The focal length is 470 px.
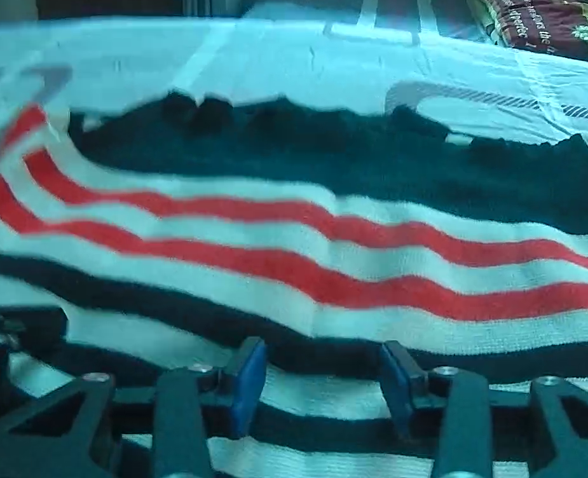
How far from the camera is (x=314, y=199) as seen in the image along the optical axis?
23.2 centimetres

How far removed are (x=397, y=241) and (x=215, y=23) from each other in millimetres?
428

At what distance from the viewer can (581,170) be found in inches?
10.49

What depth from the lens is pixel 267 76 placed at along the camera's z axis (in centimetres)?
41.1

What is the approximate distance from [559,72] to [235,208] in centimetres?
41.5

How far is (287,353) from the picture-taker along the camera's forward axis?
0.579ft

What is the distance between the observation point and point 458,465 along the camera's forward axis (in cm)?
6.0

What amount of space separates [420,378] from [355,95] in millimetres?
322

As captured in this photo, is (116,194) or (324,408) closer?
(324,408)

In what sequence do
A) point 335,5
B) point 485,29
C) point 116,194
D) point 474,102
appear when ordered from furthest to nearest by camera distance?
point 335,5 > point 485,29 > point 474,102 > point 116,194

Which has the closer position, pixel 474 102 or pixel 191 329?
pixel 191 329

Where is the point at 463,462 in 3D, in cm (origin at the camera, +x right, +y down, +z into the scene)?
(2.4, 3.3, 6.1)

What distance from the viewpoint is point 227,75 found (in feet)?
1.357

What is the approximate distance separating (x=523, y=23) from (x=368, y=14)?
537 mm

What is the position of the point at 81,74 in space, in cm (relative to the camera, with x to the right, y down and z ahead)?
(-22.2, -16.9, 43.5)

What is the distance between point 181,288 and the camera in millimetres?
192

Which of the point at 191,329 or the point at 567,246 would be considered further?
the point at 567,246

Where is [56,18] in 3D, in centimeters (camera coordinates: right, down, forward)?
(-123.4, -112.1, 201.9)

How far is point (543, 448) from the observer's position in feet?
0.221

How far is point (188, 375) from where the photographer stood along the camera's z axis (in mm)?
94

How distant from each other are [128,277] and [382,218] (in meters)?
0.121

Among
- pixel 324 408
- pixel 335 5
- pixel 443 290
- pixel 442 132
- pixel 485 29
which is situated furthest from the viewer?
pixel 335 5

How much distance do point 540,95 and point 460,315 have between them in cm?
31.4
